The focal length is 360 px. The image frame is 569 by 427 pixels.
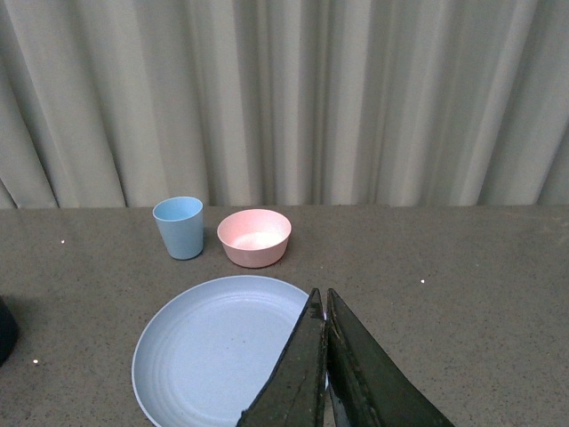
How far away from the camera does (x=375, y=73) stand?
0.627 meters

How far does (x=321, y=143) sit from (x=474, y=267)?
1.158 feet

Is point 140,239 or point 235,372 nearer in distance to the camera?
point 235,372

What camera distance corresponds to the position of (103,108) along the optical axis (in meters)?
0.646

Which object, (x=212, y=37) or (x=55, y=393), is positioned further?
(x=212, y=37)

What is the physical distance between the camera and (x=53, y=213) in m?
0.719

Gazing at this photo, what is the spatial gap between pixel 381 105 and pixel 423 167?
150 mm

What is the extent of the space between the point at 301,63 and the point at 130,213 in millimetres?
438

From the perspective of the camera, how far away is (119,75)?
0.601m

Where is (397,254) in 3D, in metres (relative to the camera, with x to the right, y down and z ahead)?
(0.184, 0.060, 0.577)

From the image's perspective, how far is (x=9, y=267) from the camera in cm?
57.1

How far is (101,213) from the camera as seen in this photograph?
0.714 m

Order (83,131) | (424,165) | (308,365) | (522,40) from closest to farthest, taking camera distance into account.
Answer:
(308,365)
(522,40)
(83,131)
(424,165)

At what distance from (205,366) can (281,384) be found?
0.365 metres

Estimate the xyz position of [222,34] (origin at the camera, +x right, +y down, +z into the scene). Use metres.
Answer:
(-0.102, -0.301, 0.578)

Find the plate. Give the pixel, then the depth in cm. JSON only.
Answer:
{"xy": [205, 348], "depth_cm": 41.4}

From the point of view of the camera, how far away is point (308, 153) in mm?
704

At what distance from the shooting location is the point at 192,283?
52.6 cm
